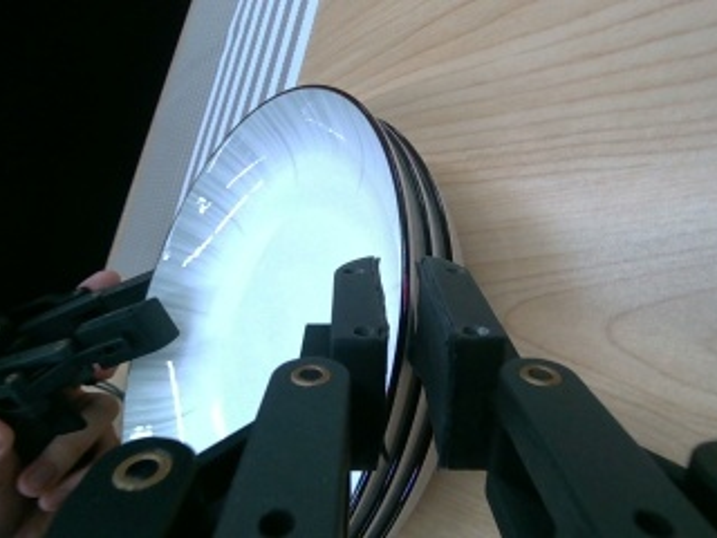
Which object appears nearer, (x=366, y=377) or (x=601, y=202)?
(x=366, y=377)

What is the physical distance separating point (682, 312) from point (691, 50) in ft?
0.231

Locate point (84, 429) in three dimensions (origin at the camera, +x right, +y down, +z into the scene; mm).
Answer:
(-124, 73, 218)

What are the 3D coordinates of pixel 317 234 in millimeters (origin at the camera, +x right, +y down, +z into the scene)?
(-17, -14, 201)

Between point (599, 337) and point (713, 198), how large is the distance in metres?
0.042

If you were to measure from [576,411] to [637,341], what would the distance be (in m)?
0.069

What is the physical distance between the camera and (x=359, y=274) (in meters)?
0.097

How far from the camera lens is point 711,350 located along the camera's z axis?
107 mm

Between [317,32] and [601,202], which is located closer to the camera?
[601,202]

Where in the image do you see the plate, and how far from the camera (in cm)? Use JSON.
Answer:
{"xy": [254, 267], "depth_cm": 23.0}

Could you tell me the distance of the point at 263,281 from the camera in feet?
0.740

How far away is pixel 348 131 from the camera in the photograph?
0.549ft

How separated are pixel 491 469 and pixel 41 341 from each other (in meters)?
0.245

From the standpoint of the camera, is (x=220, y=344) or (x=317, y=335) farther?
(x=220, y=344)

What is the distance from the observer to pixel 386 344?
0.252 ft

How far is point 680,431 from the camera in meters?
0.108

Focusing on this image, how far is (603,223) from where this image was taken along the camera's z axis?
13.3 centimetres

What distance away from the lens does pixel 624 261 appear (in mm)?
126
